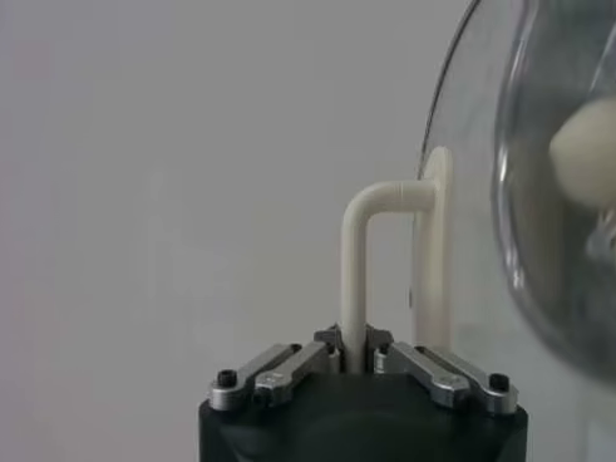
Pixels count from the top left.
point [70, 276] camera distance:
493 millimeters
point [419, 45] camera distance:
513 millimeters
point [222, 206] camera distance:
496 millimeters
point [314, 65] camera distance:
511 millimeters
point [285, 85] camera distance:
509 millimeters
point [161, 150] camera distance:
505 millimeters
